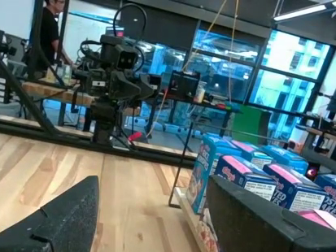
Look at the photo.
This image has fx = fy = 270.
- the boxes seen at column 266, row 183 camera distance: 299 millimetres
- the boxes seen at column 266, row 183 left/right from fingers: Right: 139 millimetres
